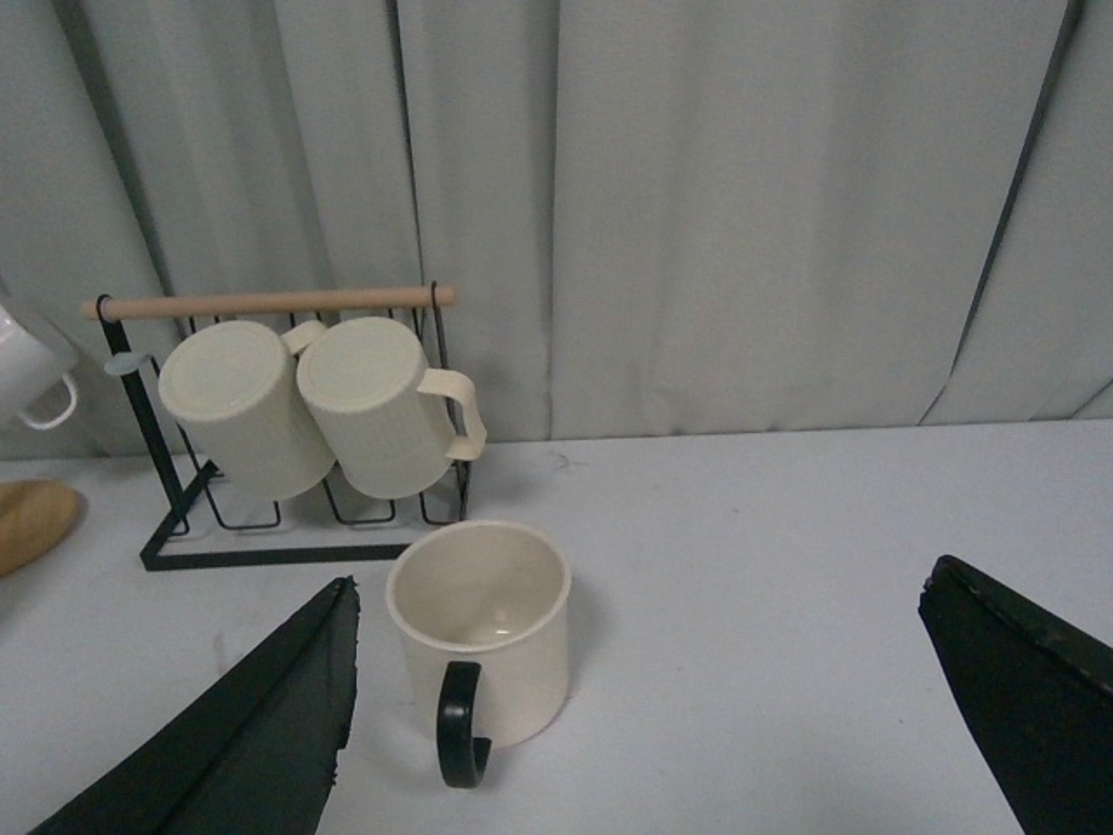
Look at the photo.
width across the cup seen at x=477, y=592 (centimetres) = 8.0
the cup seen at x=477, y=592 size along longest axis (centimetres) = 11.9
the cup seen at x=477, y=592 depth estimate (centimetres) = 41.8
